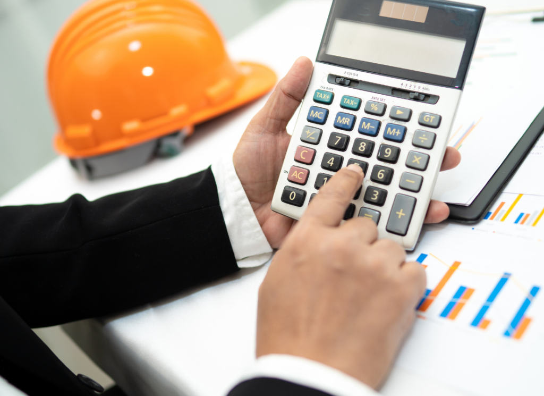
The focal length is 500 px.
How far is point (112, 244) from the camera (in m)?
0.357
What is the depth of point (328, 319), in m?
0.270
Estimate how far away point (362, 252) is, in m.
0.285
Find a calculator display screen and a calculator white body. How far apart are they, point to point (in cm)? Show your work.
Calculator display screen: at (397, 48), depth: about 34.8 cm
Calculator white body: at (406, 146), depth: about 33.1 cm
Difference in the image plane: about 7.1 cm
Depth difference = 34.8 - 33.1 = 1.7 cm
Distance = sqrt(difference in the image plane^2 + depth difference^2) = sqrt(7.1^2 + 1.7^2) = 7.3 cm
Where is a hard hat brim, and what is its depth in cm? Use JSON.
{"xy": [240, 98], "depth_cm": 55.1}
